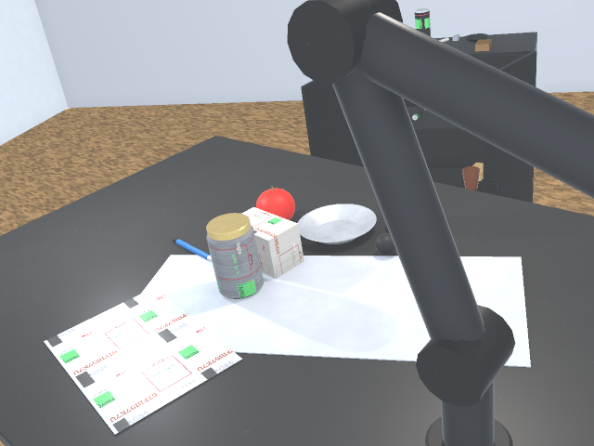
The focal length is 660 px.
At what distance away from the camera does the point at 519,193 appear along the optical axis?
2323 mm

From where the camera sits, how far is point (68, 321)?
1156mm

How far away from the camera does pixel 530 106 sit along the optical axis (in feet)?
1.69

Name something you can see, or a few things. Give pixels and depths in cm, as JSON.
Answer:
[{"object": "plate", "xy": [337, 223], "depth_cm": 132.4}, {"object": "jar", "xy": [234, 255], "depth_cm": 109.1}, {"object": "pen", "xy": [191, 248], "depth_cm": 130.3}]

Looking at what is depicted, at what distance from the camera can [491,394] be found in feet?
2.29

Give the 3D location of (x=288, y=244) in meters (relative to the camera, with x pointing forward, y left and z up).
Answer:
(1.177, 0.016, -0.039)

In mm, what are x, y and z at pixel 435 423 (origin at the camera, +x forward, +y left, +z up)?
(781, -165, -238)

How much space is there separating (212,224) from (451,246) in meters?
0.55

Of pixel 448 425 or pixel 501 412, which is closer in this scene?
pixel 448 425

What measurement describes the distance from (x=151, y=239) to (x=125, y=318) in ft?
0.94

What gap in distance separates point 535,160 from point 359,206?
2.672 ft

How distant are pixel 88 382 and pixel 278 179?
0.72 meters

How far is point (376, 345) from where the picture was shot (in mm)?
976

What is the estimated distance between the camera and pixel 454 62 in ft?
1.78

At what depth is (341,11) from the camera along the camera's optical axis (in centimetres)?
55.6

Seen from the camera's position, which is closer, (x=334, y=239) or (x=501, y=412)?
(x=501, y=412)

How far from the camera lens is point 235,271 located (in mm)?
1104

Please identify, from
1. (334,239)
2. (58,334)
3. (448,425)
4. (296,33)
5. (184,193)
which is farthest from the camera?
(184,193)
